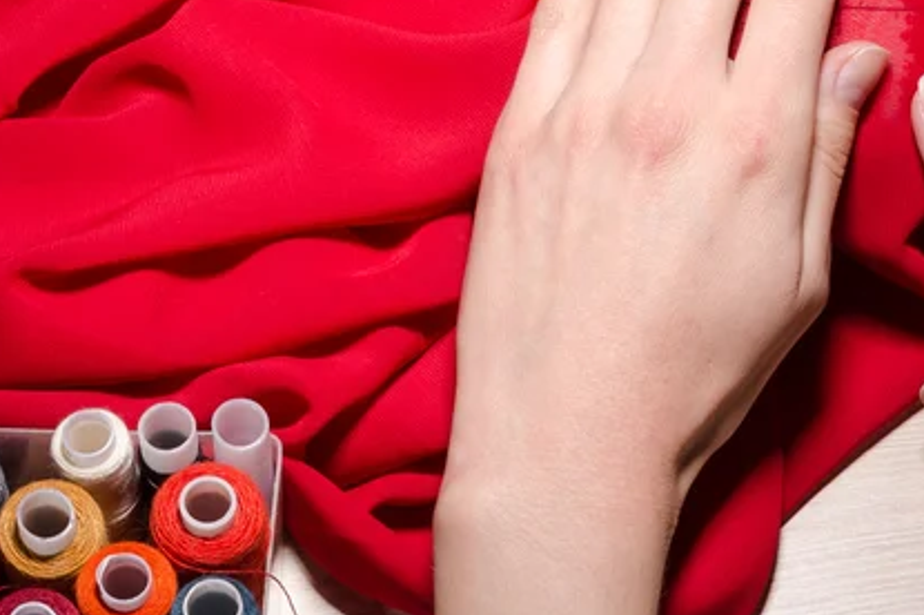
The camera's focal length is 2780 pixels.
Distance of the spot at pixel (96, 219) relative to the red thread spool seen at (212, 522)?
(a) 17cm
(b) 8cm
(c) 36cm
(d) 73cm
(b) 8cm
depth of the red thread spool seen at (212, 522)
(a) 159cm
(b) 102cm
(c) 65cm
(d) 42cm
(c) 65cm
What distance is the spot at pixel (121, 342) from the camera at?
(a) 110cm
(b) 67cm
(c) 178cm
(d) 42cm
(b) 67cm
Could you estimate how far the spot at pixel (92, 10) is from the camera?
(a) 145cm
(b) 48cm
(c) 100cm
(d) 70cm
(d) 70cm
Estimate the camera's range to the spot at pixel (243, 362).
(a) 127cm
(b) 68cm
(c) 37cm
(b) 68cm
